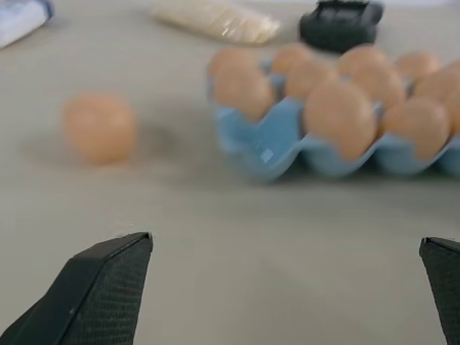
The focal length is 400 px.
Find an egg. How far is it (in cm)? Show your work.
Position in the image: (99, 128)
Endpoints: (62, 128), (136, 128)
Apparent size = 136 - 62 = 74 px
Physical size ≈ 4.2 cm
Depth = focal length · physical size / apparent size = 400 · 4.2 / 74 = 22.7 cm
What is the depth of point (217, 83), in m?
0.256
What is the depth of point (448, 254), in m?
0.090
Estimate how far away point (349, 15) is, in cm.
51.5
